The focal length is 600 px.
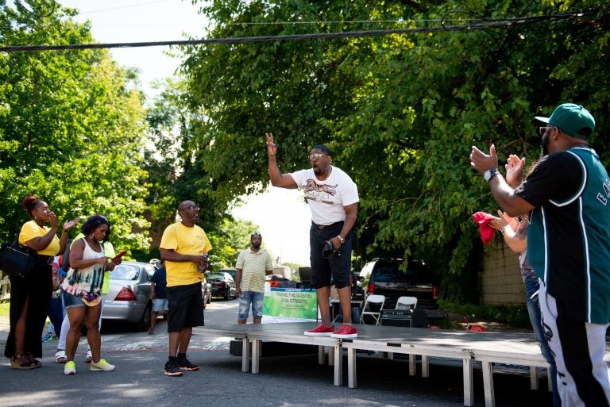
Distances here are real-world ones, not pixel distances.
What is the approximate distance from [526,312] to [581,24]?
8216 mm

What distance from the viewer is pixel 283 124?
1777 centimetres

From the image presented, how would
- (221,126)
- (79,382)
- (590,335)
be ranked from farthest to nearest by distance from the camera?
(221,126), (79,382), (590,335)

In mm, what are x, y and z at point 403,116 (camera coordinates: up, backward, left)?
(1719, -11875, -1930)

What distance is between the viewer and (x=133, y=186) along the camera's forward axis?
1173 inches

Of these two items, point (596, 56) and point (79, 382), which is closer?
point (79, 382)

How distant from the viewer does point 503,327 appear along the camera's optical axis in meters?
15.2

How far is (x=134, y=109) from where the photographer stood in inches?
1489

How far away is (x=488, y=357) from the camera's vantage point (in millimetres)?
5094

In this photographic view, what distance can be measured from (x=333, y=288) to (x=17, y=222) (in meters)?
13.1

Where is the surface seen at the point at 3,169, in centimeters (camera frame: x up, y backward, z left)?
(117, -2067, 1032)

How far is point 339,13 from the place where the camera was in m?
16.0

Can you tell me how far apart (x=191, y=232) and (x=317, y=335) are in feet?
6.40

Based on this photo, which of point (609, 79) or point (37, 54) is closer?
point (609, 79)

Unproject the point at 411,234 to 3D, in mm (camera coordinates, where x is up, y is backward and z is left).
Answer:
(-572, -11148, -1958)

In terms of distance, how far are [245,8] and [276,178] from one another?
1252cm

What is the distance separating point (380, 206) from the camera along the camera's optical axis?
12453mm

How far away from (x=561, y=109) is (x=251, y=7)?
1513cm

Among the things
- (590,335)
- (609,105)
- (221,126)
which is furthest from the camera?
(221,126)

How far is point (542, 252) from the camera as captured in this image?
325 cm

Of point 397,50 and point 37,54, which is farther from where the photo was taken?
point 37,54

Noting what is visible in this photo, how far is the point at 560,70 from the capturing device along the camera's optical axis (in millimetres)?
10109

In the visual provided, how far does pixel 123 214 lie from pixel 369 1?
51.2 feet
